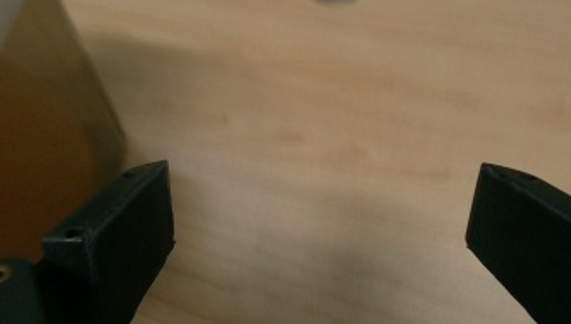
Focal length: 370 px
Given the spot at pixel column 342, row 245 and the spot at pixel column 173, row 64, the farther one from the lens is the spot at pixel column 173, row 64.
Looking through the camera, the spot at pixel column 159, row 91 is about 25.9 cm away.
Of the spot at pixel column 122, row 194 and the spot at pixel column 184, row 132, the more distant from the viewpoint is the spot at pixel column 184, row 132.
